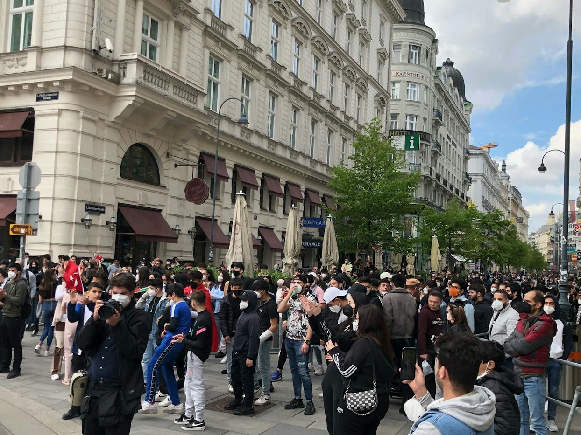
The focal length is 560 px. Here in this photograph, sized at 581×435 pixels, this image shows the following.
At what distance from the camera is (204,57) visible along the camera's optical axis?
25212 millimetres

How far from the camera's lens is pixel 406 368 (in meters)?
3.31

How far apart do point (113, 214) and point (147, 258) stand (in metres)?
2.56

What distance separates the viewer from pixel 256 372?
9.55m

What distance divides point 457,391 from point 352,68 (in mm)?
41309

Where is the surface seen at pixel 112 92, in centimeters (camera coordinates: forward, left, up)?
(1956, 620, 436)

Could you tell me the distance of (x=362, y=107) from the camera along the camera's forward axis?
4504 centimetres

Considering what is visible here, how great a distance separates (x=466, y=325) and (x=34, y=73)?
16854mm

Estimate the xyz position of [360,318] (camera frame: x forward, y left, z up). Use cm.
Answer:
(516, -64, -93)

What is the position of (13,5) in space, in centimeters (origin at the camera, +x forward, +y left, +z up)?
(2043, 1011, 774)

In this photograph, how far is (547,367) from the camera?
7.61m

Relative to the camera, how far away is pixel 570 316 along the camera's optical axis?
54.7 ft

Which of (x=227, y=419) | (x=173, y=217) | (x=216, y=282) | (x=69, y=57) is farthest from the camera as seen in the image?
(x=173, y=217)

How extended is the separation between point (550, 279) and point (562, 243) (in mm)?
30626

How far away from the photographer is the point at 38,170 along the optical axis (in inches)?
493

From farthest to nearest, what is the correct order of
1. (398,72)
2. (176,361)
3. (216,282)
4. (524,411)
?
(398,72), (216,282), (176,361), (524,411)

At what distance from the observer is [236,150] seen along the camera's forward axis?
27.4 meters

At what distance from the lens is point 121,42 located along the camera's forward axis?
20.4 meters

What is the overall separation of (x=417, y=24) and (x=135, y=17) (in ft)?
157

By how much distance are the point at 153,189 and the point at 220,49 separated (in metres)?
8.27

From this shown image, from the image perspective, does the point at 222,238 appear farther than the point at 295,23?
No

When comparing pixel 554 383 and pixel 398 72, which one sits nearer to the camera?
pixel 554 383

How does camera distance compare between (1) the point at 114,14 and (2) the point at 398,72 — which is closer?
(1) the point at 114,14
